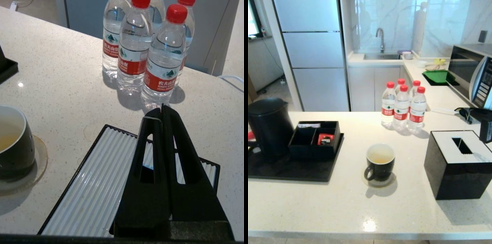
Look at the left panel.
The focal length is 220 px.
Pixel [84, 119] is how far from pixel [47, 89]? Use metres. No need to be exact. 0.12 metres.
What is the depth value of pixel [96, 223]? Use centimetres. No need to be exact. 18 centimetres.
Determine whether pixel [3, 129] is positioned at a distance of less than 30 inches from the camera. Yes.
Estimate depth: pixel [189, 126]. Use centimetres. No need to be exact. 44 centimetres.
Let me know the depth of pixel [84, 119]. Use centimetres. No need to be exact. 44 centimetres.
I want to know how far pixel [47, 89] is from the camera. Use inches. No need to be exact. 19 inches.
